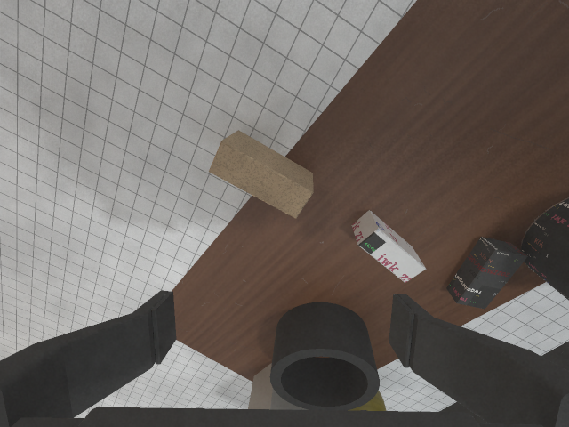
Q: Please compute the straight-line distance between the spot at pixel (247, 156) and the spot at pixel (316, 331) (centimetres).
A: 15.9 cm.
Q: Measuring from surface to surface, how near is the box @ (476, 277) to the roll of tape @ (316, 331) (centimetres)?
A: 8.1 cm.
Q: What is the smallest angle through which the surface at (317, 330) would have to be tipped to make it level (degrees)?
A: 90 degrees.
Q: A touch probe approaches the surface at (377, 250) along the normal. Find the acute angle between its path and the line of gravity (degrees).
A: 0 degrees.
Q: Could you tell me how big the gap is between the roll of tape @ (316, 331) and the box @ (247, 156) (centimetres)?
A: 11.4 cm.
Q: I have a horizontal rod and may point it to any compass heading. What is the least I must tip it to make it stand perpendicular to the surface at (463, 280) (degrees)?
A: 0 degrees.
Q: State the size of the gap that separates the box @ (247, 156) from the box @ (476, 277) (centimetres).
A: 14.1 cm.
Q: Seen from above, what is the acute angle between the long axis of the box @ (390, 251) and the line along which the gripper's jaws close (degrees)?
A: 39 degrees.
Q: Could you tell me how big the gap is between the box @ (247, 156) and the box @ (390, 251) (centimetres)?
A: 5.0 cm.
